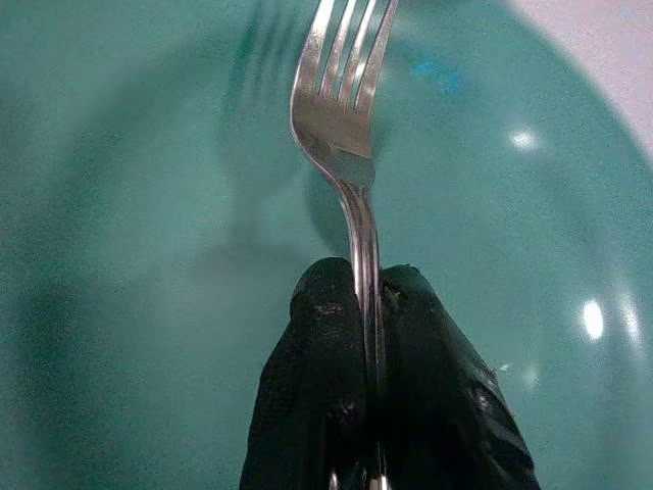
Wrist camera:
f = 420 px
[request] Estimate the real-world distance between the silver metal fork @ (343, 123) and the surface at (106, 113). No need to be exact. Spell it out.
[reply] Six centimetres.
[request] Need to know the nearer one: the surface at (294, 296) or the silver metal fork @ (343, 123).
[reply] The surface at (294, 296).
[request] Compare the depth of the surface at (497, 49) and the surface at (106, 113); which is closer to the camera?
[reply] The surface at (106, 113).
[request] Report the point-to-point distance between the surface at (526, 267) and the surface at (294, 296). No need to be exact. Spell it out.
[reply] Ten centimetres.
